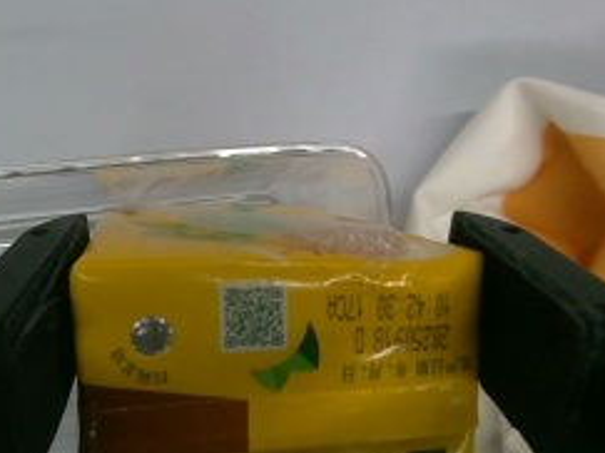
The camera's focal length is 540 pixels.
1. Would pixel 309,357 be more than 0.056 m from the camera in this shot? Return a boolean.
True
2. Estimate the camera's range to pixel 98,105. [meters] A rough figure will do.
0.18 m.
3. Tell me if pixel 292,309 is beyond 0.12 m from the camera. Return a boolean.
False
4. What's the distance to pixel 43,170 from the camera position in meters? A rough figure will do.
0.17 m.
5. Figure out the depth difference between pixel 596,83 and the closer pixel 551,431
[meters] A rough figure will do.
0.18 m.
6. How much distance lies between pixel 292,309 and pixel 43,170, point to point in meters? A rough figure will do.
0.14 m.
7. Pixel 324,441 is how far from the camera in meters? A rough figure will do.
0.08 m.
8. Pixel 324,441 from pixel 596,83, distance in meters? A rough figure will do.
0.24 m.
